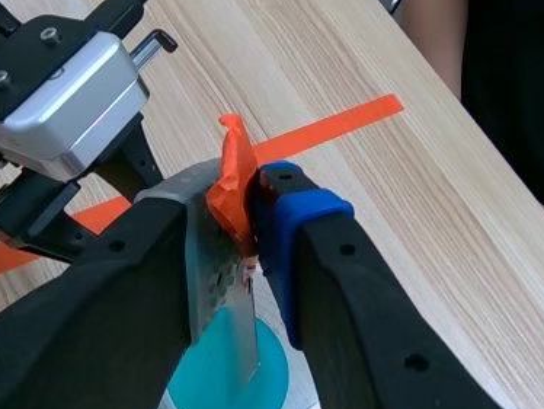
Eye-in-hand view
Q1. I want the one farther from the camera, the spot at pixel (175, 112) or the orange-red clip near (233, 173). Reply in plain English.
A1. For the spot at pixel (175, 112) versus the orange-red clip near (233, 173), the deeper object is the spot at pixel (175, 112).

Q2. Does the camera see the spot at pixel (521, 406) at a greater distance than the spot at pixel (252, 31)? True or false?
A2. False.

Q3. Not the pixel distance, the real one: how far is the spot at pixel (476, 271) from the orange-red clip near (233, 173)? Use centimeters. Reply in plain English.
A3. The Euclidean distance from the spot at pixel (476, 271) to the orange-red clip near (233, 173) measures 39.1 cm.

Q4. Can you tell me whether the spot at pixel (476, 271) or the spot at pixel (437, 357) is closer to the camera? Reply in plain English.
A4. Of the spot at pixel (476, 271) and the spot at pixel (437, 357), the lower depth value goes to the spot at pixel (437, 357).

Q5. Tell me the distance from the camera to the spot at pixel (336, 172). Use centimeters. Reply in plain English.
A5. Seen from the camera, the spot at pixel (336, 172) lies at a depth of 46.5 cm.

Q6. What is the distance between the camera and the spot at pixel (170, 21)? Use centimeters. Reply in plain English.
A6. The distance between the lens and the spot at pixel (170, 21) is 49.1 cm.

